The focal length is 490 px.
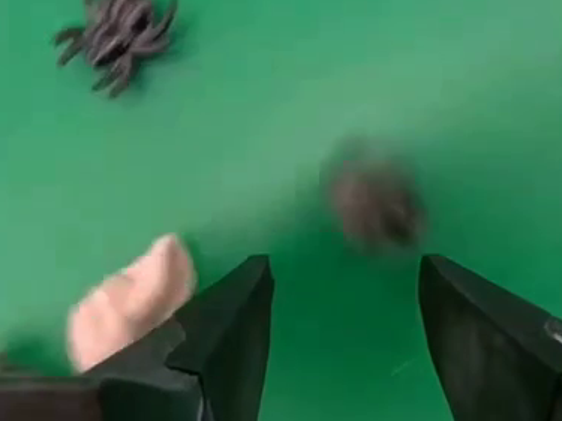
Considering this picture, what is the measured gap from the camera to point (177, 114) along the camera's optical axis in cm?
12.2

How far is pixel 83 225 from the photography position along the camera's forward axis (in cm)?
12.5

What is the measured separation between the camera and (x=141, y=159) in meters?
0.123

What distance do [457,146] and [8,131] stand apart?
0.113m

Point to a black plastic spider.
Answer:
(116, 24)

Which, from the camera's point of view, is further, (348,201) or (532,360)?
(348,201)

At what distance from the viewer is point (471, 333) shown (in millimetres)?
79

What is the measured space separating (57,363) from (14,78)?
0.074m

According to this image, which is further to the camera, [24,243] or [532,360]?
[24,243]

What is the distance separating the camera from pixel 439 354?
94 mm

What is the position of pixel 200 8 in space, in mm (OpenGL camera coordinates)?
(-20, 51, -121)

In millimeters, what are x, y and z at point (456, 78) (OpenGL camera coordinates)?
(42, 32, -114)

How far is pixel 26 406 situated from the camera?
37 millimetres

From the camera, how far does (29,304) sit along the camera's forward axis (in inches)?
4.97

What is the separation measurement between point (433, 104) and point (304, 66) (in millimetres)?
33

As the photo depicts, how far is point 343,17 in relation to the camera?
0.384ft

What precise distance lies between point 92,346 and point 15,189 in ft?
0.148
